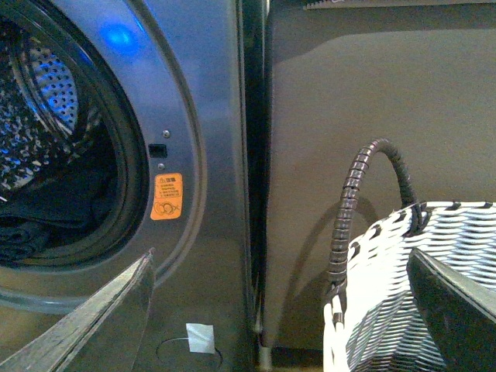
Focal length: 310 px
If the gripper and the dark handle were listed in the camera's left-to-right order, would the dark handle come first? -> no
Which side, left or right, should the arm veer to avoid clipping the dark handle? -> left
